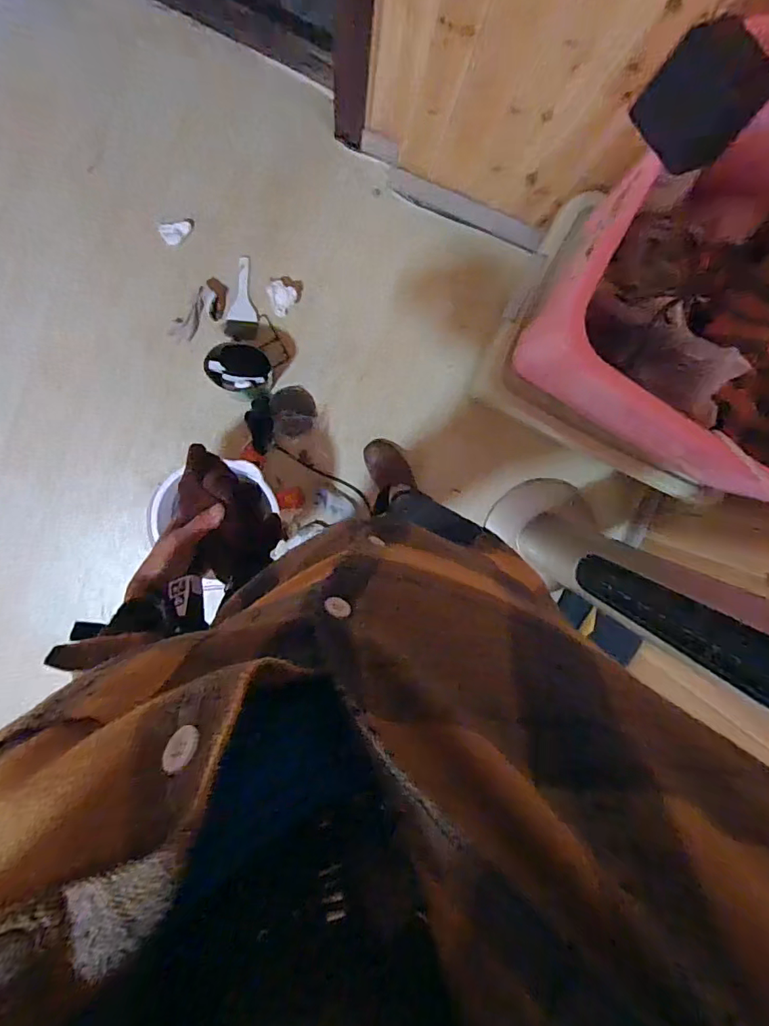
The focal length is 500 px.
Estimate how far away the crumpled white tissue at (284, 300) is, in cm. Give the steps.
Edge pixels: (283, 277), (283, 318)
Physical size ≈ 10.1 cm
Size in pixels = 318 - 277 = 41 px
Depth = focal length × physical size / size in pixels = 500 × 10.1 / 41 = 123.2 cm
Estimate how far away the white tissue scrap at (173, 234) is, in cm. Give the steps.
Edge pixels: (157, 229), (193, 229)
Physical size ≈ 8.4 cm
Size in pixels = 193 - 157 = 36 px
Depth = focal length × physical size / size in pixels = 500 × 8.4 / 36 = 116.7 cm
